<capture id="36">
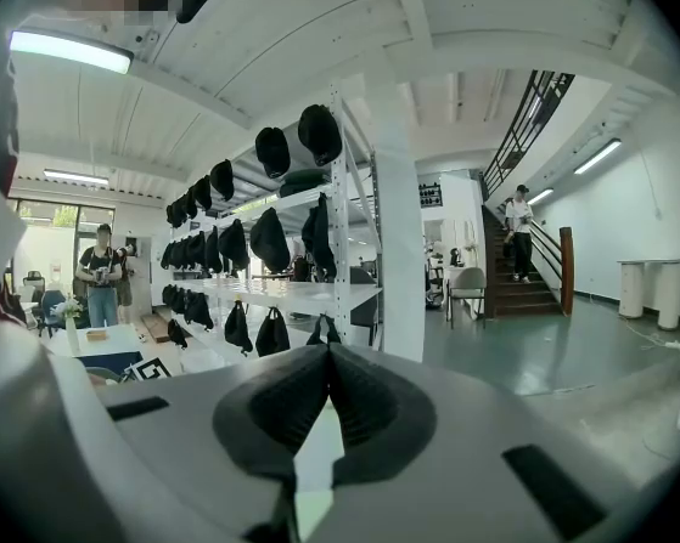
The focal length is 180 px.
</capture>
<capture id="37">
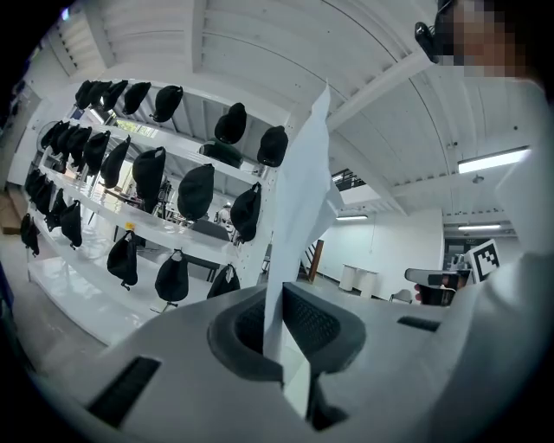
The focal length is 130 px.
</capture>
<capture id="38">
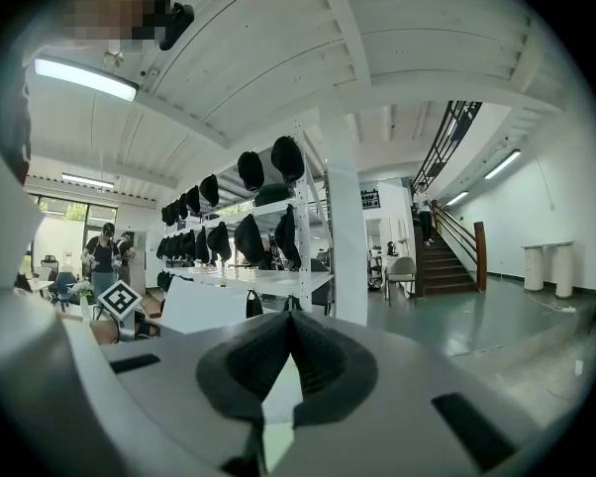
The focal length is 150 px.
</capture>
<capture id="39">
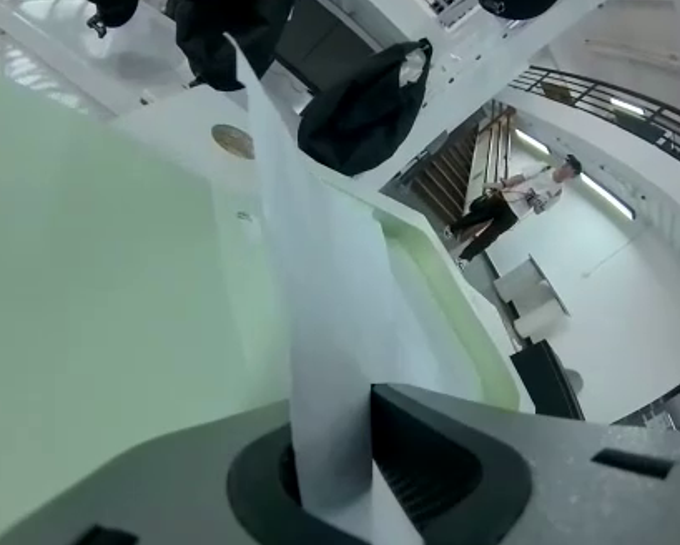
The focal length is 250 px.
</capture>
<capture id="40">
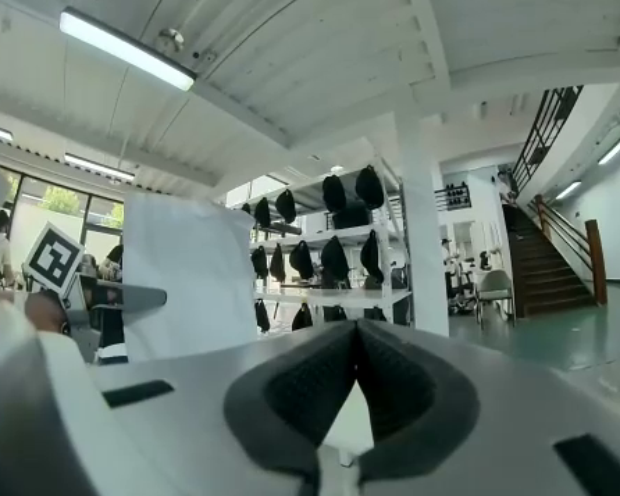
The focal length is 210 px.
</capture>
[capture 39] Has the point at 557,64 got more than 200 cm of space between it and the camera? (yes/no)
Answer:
yes
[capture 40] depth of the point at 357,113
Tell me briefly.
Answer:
Maybe 179.2 cm.
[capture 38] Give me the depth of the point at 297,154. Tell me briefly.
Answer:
Approximately 66.1 cm.
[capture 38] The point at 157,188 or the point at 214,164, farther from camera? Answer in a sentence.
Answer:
The farther one is the point at 157,188.
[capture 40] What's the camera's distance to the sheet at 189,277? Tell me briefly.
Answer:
Roughly 32.2 cm from the viewpoint.
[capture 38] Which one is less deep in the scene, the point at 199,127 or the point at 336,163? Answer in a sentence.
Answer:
The point at 336,163 is nearer.
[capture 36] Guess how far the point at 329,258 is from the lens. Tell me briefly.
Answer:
Depth: 55.2 cm.
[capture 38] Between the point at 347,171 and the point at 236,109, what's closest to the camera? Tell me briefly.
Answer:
Closer: the point at 347,171
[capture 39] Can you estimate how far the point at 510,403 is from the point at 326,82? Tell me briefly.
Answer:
Estimated: 108.4 cm.
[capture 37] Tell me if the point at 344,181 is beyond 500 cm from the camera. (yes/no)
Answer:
no
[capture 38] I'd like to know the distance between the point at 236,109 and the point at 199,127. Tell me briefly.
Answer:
50.9 cm
